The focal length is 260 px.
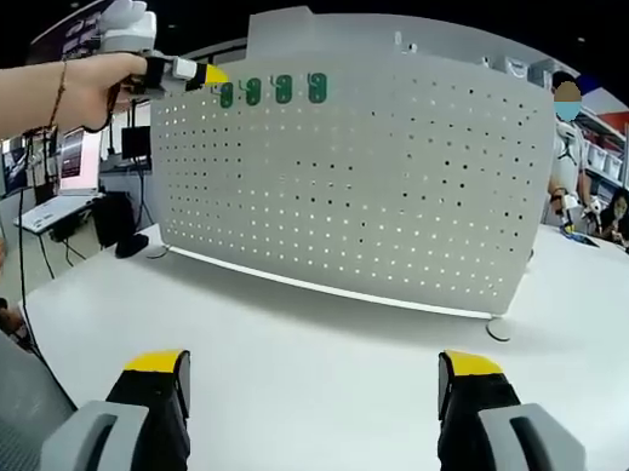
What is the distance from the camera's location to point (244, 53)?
302.9 centimetres

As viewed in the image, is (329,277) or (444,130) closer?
(444,130)

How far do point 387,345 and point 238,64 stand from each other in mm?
470

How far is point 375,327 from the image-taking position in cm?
34.3

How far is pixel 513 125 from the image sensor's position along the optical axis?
9.49 inches

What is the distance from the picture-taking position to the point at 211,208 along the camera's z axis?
0.443 metres

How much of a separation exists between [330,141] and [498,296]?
35.5 cm

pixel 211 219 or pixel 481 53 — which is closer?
pixel 211 219

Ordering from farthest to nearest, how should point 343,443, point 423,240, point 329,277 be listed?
point 329,277 > point 423,240 > point 343,443

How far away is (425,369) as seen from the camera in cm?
26.5

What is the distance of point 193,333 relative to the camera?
0.998ft

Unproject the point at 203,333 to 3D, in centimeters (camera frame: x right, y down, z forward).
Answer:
(-15.1, 13.4, 30.8)

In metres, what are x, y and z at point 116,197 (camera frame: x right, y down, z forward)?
(-1.961, -0.373, 1.978)

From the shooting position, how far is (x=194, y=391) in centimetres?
22.1

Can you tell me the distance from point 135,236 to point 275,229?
1.386ft

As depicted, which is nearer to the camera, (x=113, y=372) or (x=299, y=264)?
(x=113, y=372)

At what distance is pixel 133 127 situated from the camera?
2.107 meters

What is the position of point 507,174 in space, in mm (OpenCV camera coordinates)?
(261, -81, 268)

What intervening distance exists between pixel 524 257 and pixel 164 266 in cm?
64.8

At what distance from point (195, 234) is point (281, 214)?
20.7 centimetres

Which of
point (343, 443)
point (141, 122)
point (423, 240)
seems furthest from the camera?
point (141, 122)

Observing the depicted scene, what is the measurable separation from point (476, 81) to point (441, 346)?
36.0 cm

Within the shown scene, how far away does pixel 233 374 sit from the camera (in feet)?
0.828
